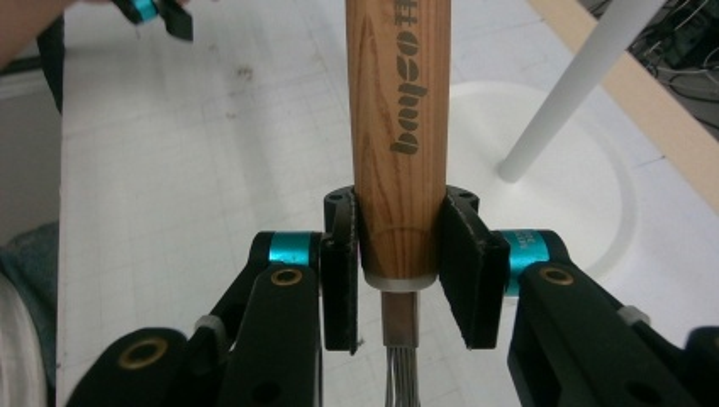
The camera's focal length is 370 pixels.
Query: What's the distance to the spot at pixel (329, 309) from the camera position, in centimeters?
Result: 7.5 centimeters
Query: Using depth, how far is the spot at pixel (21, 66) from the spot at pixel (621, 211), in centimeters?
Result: 167.8 centimeters
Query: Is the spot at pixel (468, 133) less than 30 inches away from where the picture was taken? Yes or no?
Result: yes
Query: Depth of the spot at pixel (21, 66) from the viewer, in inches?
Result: 47.8 inches
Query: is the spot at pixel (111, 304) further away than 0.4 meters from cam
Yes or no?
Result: no
